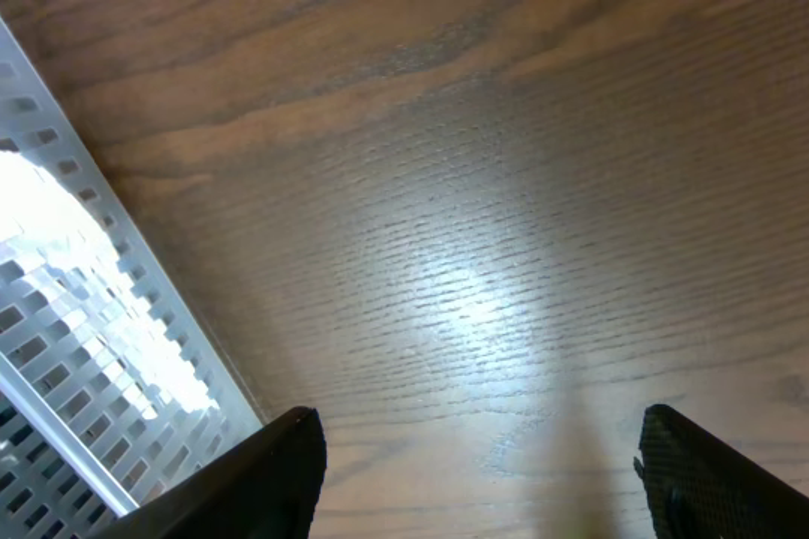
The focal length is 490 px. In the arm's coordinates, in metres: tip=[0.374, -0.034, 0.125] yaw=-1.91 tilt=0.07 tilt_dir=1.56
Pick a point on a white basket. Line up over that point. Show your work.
White basket: at (60, 345)
Going straight down, the gripper lands at: (495, 211)
Gap right in the image ≈ -0.179 m
Gap up in the image ≈ -0.045 m
Image right, in the arm's axes = (cos(yaw), sin(yaw)) = (cos(-1.91), sin(-1.91)) = (-0.333, -0.943)
Image up, in the arm's axes = (-sin(yaw), cos(yaw)) = (0.943, -0.333)
Move = gap right × image right + gap up × image up = -0.179 × (-0.333, -0.943) + (-0.045) × (0.943, -0.333) = (0.017, 0.184) m
New position = tip + move = (0.374, -0.034) + (0.017, 0.184) = (0.391, 0.150) m
Length of the move = √(0.017² + 0.184²) = 0.185 m
Already lined up (within 0.02 m)? 0.185 ≥ 0.02, so no
